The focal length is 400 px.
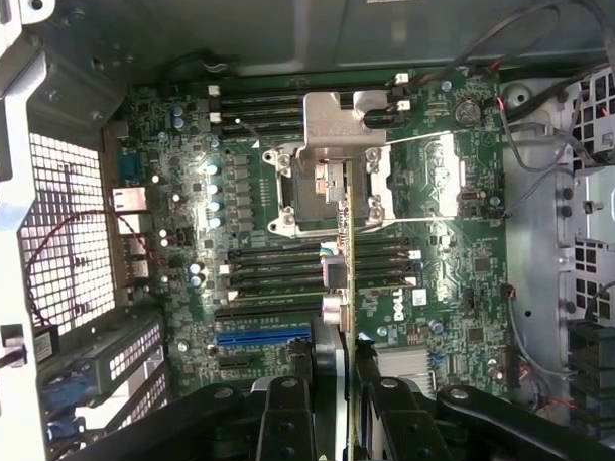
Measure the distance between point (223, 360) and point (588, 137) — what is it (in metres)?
0.343

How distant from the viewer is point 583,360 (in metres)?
0.270

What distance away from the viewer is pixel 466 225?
1.061 feet

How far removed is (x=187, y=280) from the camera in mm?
322

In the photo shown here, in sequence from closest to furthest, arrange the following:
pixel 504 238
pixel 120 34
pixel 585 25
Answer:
pixel 120 34 → pixel 585 25 → pixel 504 238

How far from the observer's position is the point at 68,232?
0.770ft

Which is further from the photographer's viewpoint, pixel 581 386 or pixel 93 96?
pixel 581 386

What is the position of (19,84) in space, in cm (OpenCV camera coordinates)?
(-13.2, -6.7, 18.1)

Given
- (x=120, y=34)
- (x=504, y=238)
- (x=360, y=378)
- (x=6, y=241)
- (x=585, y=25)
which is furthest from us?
(x=504, y=238)

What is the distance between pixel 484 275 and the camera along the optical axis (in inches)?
12.84

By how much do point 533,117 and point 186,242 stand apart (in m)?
0.311

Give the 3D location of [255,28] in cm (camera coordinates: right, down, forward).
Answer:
(-3.2, -12.3, 24.2)

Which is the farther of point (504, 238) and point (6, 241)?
point (504, 238)

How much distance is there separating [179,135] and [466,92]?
0.231 metres

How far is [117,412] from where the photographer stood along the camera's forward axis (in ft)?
0.771

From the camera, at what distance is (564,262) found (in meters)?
0.340

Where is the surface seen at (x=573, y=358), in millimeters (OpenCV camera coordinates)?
(191, 92, 280)

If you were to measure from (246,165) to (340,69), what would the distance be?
0.345 feet

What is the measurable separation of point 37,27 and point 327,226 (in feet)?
0.708

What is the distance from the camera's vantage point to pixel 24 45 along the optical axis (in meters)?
0.174

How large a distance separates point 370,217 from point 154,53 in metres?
0.193

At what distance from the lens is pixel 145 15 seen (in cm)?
21.5
